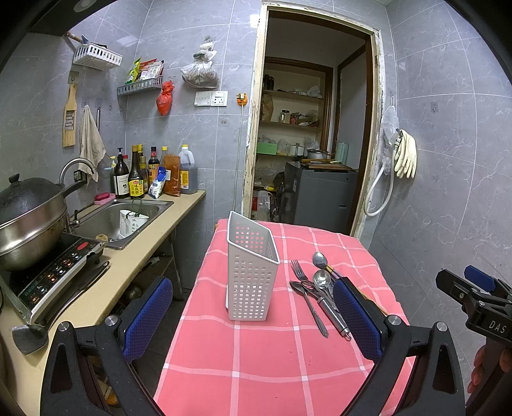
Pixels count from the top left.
(1) One statement says the sink at (118,218) is right of the image centre; another says it is left. Which should be rejected, the second or the first? Return JSON.
Solution: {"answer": "the first"}
(2) If the camera panned right, would the sink at (118,218)'s distance from the centre of the view grow? Return JSON.
Solution: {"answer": "yes"}
